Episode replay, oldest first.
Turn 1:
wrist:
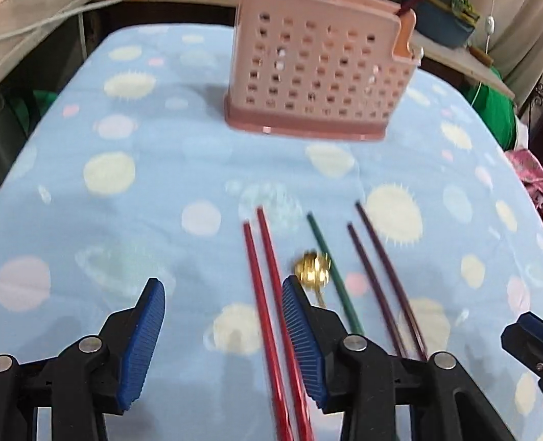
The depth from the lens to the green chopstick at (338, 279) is 22.8 cm.
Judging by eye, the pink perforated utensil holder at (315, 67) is 25.4 cm from the camera.
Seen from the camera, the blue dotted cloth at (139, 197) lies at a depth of 23.1 cm.
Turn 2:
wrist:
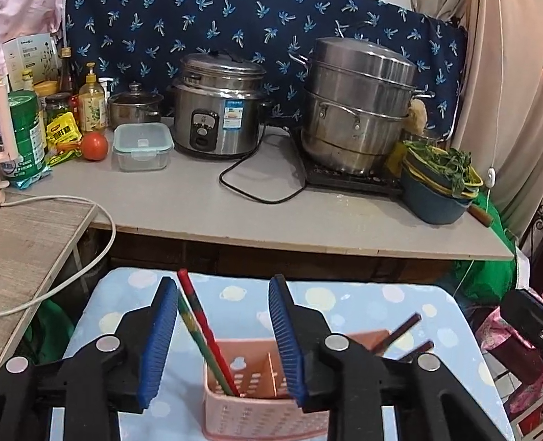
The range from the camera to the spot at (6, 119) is 38.3 cm.
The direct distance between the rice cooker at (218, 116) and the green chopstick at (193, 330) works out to 61.7 cm.
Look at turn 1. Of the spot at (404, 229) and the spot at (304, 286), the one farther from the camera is the spot at (404, 229).
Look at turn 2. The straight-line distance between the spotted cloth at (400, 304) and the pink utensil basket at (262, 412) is 38.5 cm.
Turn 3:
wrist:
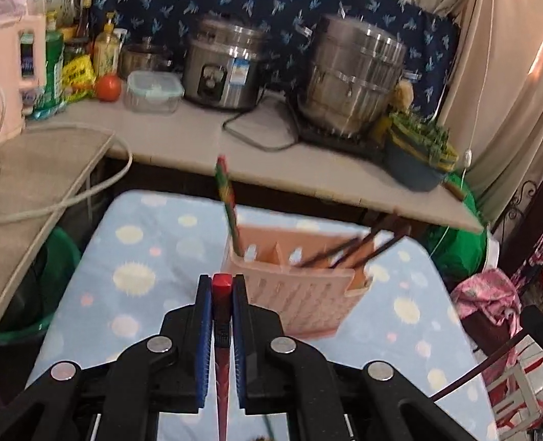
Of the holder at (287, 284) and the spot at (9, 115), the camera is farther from the spot at (9, 115).
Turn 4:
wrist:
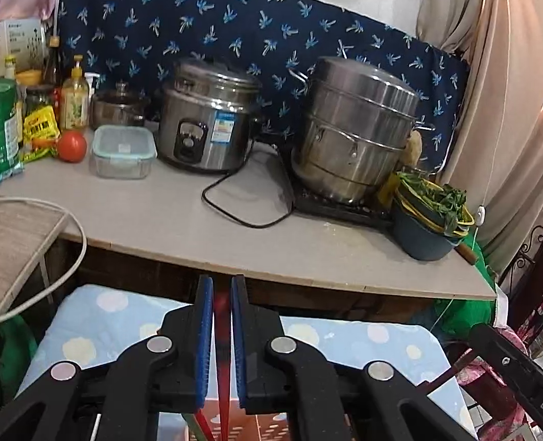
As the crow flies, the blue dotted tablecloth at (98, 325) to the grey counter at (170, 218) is 26.2 cm.
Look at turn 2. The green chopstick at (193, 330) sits 22.9 cm from the camera.
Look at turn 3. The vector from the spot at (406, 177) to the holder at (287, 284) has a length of 66.1 cm.
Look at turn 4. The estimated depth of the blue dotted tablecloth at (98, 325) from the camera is 38.2 cm.
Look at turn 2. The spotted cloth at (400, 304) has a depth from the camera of 54.1 cm.
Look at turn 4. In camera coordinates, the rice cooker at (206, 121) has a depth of 68.2 cm.
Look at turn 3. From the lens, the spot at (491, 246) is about 108.7 cm away.
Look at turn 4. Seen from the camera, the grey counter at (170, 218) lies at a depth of 58.5 cm.
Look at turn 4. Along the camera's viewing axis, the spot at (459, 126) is 96.1 cm out.
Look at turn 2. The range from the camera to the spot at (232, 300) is 49.7 cm.
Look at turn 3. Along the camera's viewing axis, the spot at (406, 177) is 84.5 cm out.
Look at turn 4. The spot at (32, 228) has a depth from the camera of 39.1 cm.
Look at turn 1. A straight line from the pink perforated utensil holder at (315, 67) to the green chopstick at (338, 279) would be 17.9 cm long.
